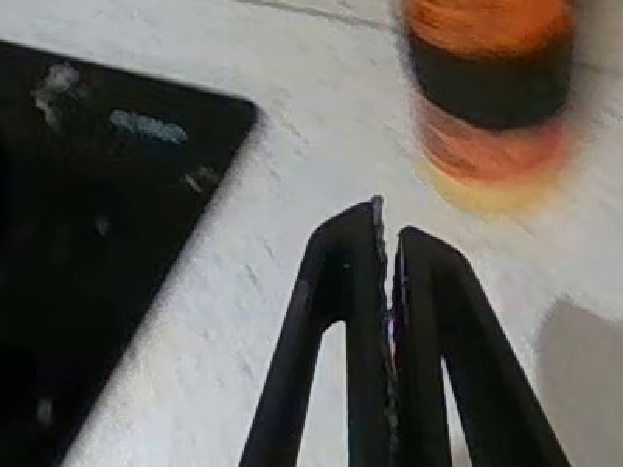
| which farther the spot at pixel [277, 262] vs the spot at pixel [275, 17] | The spot at pixel [275, 17] |
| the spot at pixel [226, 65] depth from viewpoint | 42.7 cm |
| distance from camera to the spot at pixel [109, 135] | 40.6 cm |
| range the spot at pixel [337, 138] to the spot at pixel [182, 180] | 6.2 cm |
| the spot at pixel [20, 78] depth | 43.3 cm |
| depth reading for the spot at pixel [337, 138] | 39.4 cm |
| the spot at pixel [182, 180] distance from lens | 38.7 cm |
